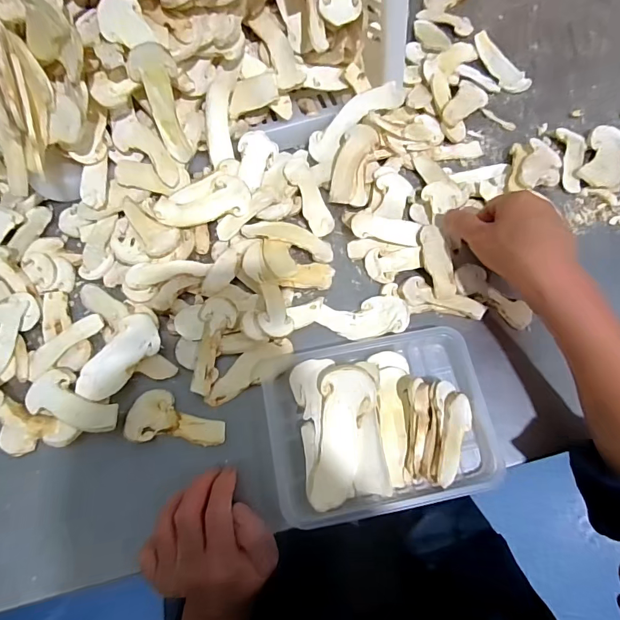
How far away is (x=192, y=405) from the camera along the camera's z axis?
1.192 feet

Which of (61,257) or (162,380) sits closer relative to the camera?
(162,380)

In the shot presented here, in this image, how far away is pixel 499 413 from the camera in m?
0.362

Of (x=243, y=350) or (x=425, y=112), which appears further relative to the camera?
(x=425, y=112)

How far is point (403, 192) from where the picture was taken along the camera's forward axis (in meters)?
0.431

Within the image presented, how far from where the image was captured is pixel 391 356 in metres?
0.367

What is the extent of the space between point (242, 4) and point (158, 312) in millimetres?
307

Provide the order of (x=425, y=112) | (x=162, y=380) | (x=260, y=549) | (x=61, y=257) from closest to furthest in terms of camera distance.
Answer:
(x=260, y=549) < (x=162, y=380) < (x=61, y=257) < (x=425, y=112)

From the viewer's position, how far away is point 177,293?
0.393 metres

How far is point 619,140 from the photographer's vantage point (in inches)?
17.82

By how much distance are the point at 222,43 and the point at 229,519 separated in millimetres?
408

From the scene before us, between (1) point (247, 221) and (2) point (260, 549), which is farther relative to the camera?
(1) point (247, 221)

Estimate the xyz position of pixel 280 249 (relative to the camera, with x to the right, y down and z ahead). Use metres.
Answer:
(-0.029, -0.059, 0.403)

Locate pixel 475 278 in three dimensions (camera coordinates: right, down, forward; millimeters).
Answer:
(160, -31, 399)

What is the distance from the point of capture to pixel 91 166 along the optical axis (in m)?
0.403

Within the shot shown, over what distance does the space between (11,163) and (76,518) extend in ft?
1.020

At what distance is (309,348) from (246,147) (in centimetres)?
21.8

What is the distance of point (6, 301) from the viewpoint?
1.272ft

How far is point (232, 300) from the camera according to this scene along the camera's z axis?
387 millimetres

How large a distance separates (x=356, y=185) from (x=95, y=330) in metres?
0.288

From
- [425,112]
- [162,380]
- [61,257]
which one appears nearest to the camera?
[162,380]

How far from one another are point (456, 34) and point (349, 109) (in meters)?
0.219

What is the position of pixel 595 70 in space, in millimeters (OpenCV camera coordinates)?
(346, -290, 500)
